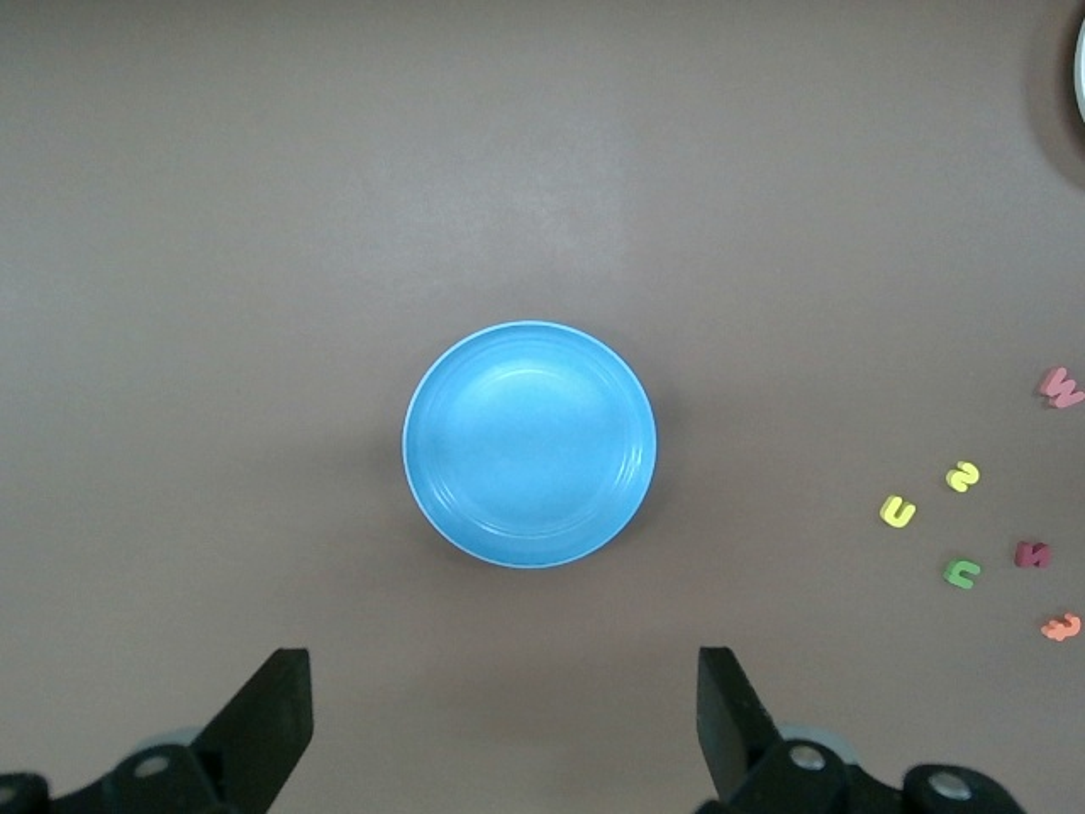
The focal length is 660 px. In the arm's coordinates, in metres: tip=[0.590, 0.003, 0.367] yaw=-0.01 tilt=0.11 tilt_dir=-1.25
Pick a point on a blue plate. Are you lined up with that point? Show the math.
Blue plate: pixel (529, 428)
Going straight down, the gripper lands at: (518, 406)
Error right in the image: about 0.008 m
Error up in the image: about -0.018 m
Image right, in the arm's axes = (cos(yaw), sin(yaw)) = (cos(-0.01), sin(-0.01)) = (1.000, -0.010)
Image up, in the arm's axes = (-sin(yaw), cos(yaw)) = (0.010, 1.000)
Move = error right * image right + error up * image up = 0.008 * (1.000, -0.010) + (-0.018) * (0.010, 1.000) = (0.008, -0.018) m
Goal = tip + move = (0.590, 0.003) + (0.008, -0.018) = (0.598, -0.015) m
Distance to move = sqrt(0.008^2 + (-0.018)^2) = 0.01970 m
Lined up (within 0.02 m)? 0.01970 < 0.02, so yes
